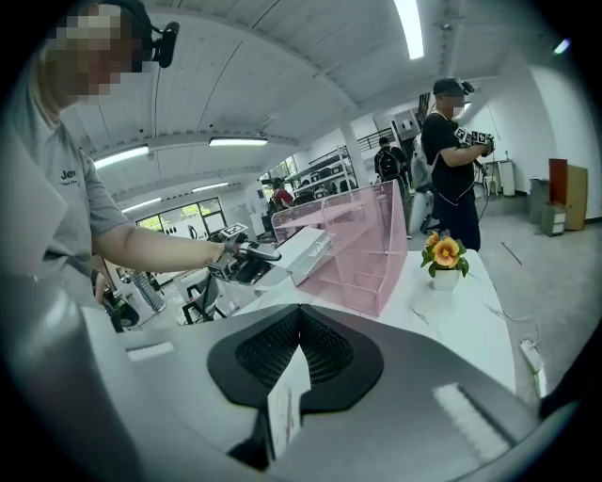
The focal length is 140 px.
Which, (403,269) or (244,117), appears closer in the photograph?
(403,269)

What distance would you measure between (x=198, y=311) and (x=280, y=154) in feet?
14.959

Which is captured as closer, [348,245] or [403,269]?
[348,245]

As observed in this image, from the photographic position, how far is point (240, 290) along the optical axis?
2546mm

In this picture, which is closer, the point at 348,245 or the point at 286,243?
the point at 348,245

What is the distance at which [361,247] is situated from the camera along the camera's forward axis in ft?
1.276

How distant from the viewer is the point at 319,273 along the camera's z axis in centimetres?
39.3

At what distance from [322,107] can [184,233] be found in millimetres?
6021

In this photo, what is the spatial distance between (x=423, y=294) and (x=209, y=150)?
3.937 metres

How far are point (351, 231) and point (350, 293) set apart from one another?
155 mm

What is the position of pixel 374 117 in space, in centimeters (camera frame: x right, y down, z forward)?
(439.4, -714.1, 648.5)

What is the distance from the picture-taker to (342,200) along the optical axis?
0.332 metres

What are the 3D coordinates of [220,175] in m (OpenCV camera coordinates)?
(-2.566, -1.915, 3.947)

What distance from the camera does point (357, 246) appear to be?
374 millimetres

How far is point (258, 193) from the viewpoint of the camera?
6054 millimetres

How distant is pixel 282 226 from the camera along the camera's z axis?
0.435 meters

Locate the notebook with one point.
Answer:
(308, 248)

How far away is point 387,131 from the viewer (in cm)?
627.7
